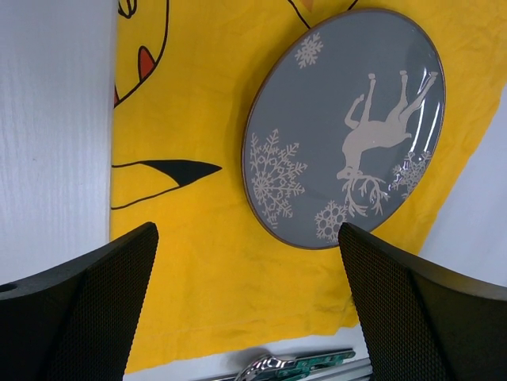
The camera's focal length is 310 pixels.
Direction to move the gripper sideways, toward the yellow cloth at pixel (230, 289): left.
The way the plate at pixel (342, 132) must go, vertically in the frame, to land at the yellow cloth at pixel (230, 289) is down.
The side of the image the yellow cloth at pixel (230, 289) must move toward to reach the plate at pixel (342, 132) is the right.
